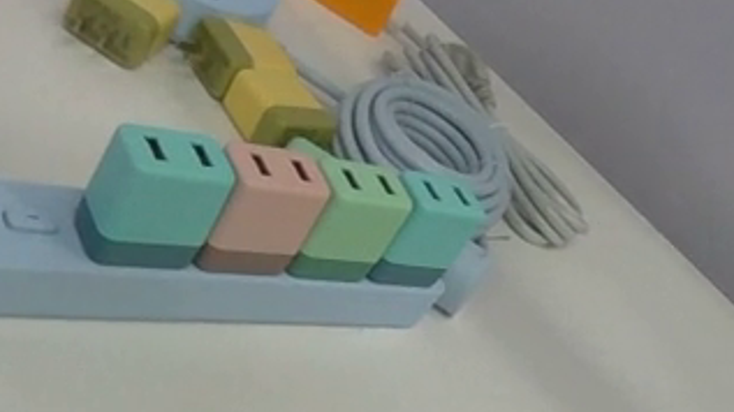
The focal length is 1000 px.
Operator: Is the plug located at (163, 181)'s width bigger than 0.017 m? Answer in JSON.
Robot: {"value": true}
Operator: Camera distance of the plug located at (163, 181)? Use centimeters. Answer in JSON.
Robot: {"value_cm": 33}
